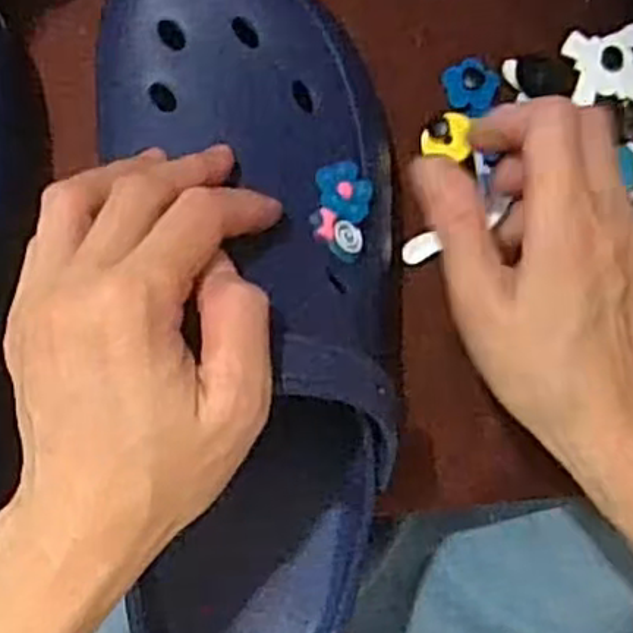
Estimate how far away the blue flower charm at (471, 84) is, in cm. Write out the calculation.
Opposite edges: (440, 81), (502, 81)
Actual size ≈ 2.8 cm
Apparent size = 502 − 440 = 62 px
Focal length ≈ 940 px
Distance from the camera = focal length × actual size / apparent size = 940 × 2.8 / 62 = 42.5 cm
